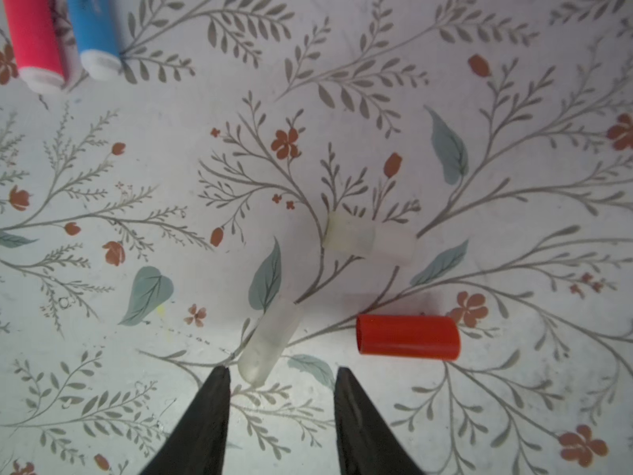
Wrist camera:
When swapping the pink marker pen @ [35, 40] and the short red tube cap @ [408, 337], which object travels toward the right of the frame: the pink marker pen @ [35, 40] or the short red tube cap @ [408, 337]?
the pink marker pen
Camera's-eye view: which sideways move, left or right, would risk hitting the short red tube cap @ [408, 337]?
right
